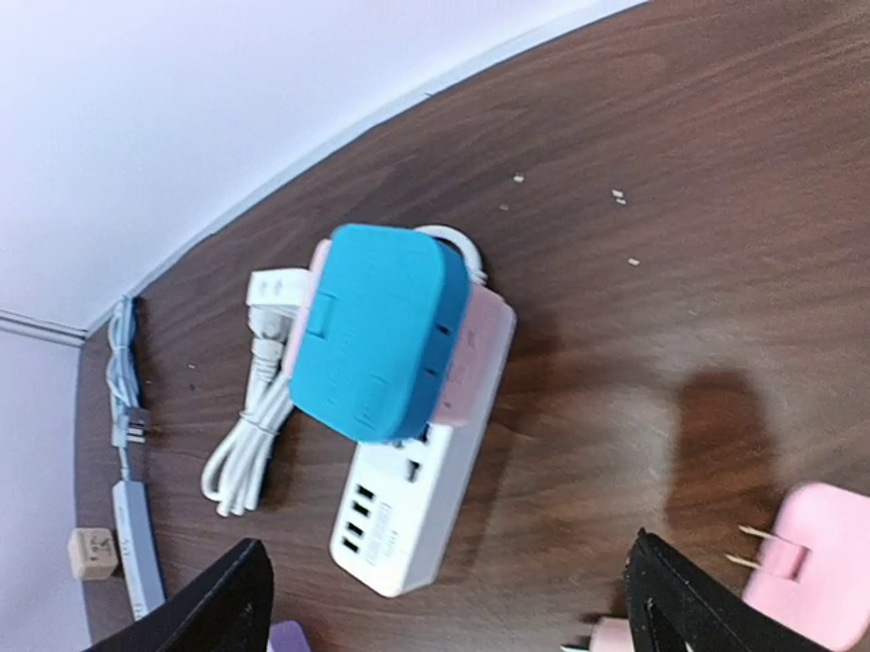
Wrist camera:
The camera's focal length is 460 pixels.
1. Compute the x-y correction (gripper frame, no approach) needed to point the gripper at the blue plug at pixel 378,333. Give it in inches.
It's 0.8 inches left and 1.2 inches up.
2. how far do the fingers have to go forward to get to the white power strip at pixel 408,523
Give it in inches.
Still 3.3 inches.
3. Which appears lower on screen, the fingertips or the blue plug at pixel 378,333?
In the picture, the fingertips appear lower than the blue plug at pixel 378,333.
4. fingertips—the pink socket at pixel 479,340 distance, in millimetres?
About 109 millimetres straight-line.
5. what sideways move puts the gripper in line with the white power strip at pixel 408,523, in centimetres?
1.7 centimetres left, approximately.
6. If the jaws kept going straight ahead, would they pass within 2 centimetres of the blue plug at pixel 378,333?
no
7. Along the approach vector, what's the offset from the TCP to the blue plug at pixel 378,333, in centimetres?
I'd say 5.8 centimetres.
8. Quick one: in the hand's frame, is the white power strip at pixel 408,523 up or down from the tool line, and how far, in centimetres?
The gripper should go 8.0 centimetres down.
